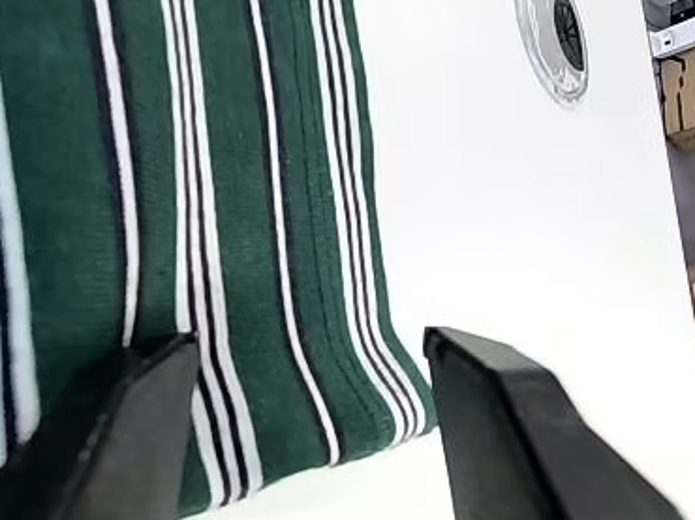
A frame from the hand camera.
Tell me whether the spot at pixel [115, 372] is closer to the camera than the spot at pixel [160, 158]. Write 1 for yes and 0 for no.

1

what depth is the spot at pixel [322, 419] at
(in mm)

130

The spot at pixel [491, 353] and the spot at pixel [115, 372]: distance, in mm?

52

